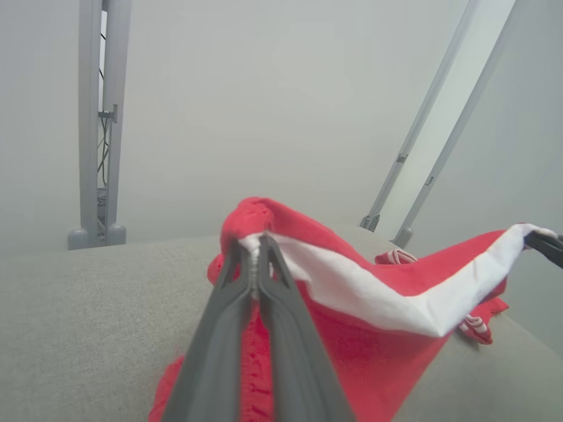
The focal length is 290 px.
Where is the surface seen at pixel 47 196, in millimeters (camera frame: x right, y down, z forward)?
(-433, -28, 495)

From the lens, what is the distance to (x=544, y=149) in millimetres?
782

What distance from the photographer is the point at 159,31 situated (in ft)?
1.630

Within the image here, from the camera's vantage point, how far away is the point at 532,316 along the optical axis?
786 mm

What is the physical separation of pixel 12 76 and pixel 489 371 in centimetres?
77.3

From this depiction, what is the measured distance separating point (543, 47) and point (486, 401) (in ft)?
2.970

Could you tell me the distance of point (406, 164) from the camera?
3.714ft

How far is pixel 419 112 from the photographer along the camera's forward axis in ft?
3.406

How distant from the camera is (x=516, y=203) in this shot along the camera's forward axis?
2.746 ft

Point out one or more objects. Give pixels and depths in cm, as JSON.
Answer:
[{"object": "cloth", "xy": [254, 245], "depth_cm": 9.4}]

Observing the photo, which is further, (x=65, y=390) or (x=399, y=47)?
(x=399, y=47)

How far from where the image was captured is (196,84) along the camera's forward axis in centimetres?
57.5

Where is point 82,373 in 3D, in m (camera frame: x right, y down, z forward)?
(-0.148, 0.121, 0.195)

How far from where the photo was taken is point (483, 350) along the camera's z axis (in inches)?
15.22

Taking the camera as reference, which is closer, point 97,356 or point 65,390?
point 65,390

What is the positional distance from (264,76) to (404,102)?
0.553m

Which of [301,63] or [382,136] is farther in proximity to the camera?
[382,136]

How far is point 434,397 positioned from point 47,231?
67.0 cm
